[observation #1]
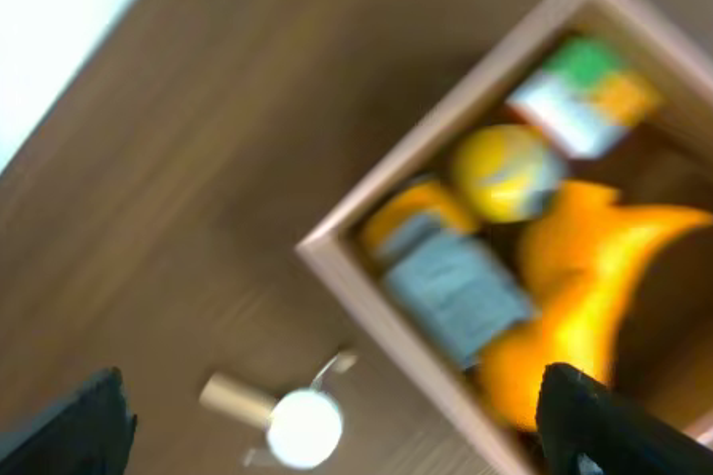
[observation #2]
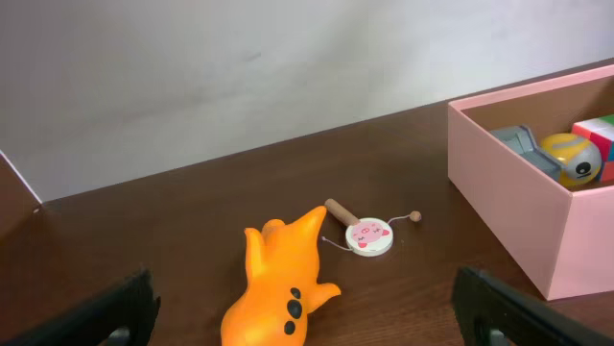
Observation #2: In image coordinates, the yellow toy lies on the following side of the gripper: right.
